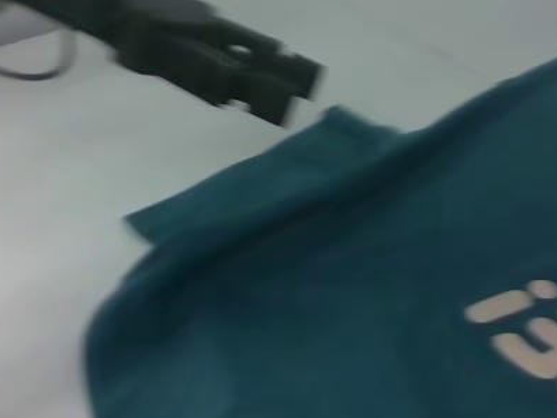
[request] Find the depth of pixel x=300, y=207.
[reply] Seen from the camera, pixel x=300, y=207 lies at a depth of 52.0 centimeters.
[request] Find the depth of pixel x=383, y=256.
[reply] Seen from the camera, pixel x=383, y=256 lies at a depth of 48.4 centimeters.
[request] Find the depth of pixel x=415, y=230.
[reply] Seen from the camera, pixel x=415, y=230 lies at a depth of 50.0 centimeters.
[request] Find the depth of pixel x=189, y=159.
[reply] Seen from the camera, pixel x=189, y=159 lies at a depth of 60.1 centimeters.
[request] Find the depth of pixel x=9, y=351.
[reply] Seen from the camera, pixel x=9, y=351 lies at a depth of 46.3 centimeters.
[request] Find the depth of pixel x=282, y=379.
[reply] Seen from the camera, pixel x=282, y=379 lies at a depth of 41.9 centimeters.
